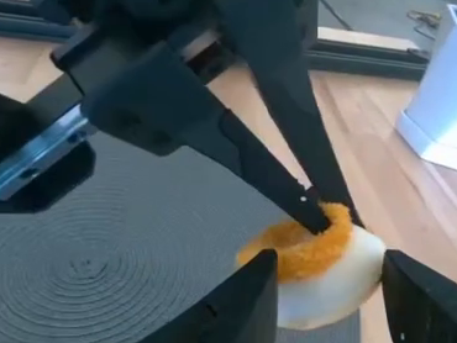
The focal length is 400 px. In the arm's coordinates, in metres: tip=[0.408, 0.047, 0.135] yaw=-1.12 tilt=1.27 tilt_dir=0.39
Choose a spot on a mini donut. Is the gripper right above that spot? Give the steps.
Mini donut: pixel (311, 274)
Where the gripper would land: (326, 278)
Gap right in the picture ≈ -0.004 m
Gap up in the picture ≈ 0.001 m
Picture right, in the arm's axes = (cos(yaw), sin(yaw)) = (cos(-1.12), sin(-1.12)) = (0.436, -0.900)
Picture up, in the arm's axes = (-sin(yaw), cos(yaw)) = (0.900, 0.436)
Move = gap right × picture right + gap up × picture up = -0.004 × (0.436, -0.900) + 0.001 × (0.900, 0.436) = (-0.001, 0.004) m
New position = tip + move = (0.408, 0.047) + (-0.001, 0.004) = (0.407, 0.051) m
Distance to move = √((-0.001)² + 0.004²) = 0.004 m
Lined up (within 0.02 m)? 0.004 < 0.02, so yes
